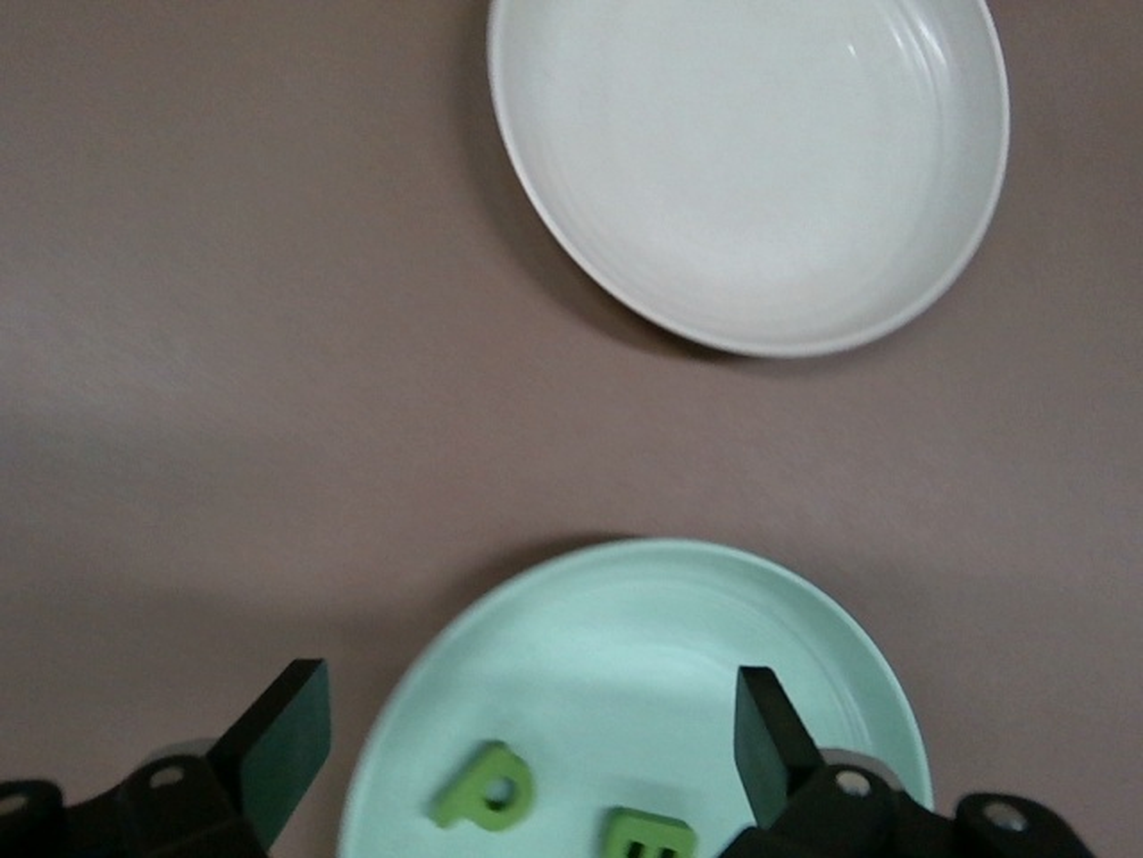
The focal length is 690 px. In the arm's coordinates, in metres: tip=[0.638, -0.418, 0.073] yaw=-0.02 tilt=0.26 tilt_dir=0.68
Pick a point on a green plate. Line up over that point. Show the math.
Green plate: at (597, 662)
Going straight down, the gripper lands at: (507, 640)
Gap right in the picture: about 0.032 m
Gap up in the picture: about -0.011 m
Picture right, in the arm's axes = (cos(yaw), sin(yaw)) = (cos(-0.02), sin(-0.02)) = (1.000, -0.020)
Picture up, in the arm's axes = (-sin(yaw), cos(yaw)) = (0.020, 1.000)
Move = gap right * picture right + gap up * picture up = 0.032 * (1.000, -0.020) + (-0.011) * (0.020, 1.000) = (0.032, -0.012) m
Target = tip + move = (0.638, -0.418) + (0.032, -0.012) = (0.670, -0.430) m
Distance to move = sqrt(0.032^2 + (-0.012)^2) = 0.034 m
Already lined up (within 0.02 m)? 0.034 >= 0.02, so no
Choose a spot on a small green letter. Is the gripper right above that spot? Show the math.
Small green letter: at (490, 794)
Going straight down, the gripper lands at: (507, 640)
Gap right in the picture: about -0.006 m
Gap up in the picture: about -0.052 m
Picture right, in the arm's axes = (cos(yaw), sin(yaw)) = (cos(-0.02), sin(-0.02)) = (1.000, -0.020)
Picture up, in the arm's axes = (-sin(yaw), cos(yaw)) = (0.020, 1.000)
Move = gap right * picture right + gap up * picture up = -0.006 * (1.000, -0.020) + (-0.052) * (0.020, 1.000) = (-0.007, -0.052) m
Target = tip + move = (0.638, -0.418) + (-0.007, -0.052) = (0.631, -0.470) m
Distance to move = sqrt((-0.007)^2 + (-0.052)^2) = 0.052 m
Lined up (within 0.02 m)? 0.052 >= 0.02, so no
